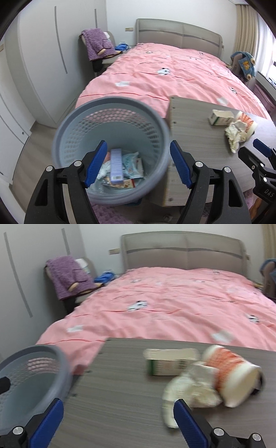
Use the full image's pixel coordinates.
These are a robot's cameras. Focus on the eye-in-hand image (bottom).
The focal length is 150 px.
Prompt: nearer the camera? the table at <131, 416> or the spot at <229, 327>
Response: the table at <131, 416>

Prompt: Depth to the spot at <159, 442>, please. Answer in inches.
Response: 6.0 inches

Prompt: How far does the camera sit from the crumpled tissue at <189, 391>, in inches?
Response: 7.1 inches

Prompt: closer to camera: the spot at <210, 340> or the spot at <61, 408>?
Response: the spot at <61, 408>

Prompt: Give the 3D distance separating the spot at <229, 327> and the crumpled tissue at <189, 391>. Answer in inches.
Response: 15.8 inches

Prompt: depth of the spot at <152, 425>
Answer in inches.
Response: 6.8 inches

Prompt: Of the spot at <238, 379> and the spot at <89, 306>, which is a longer way from the camera?
Response: the spot at <89, 306>

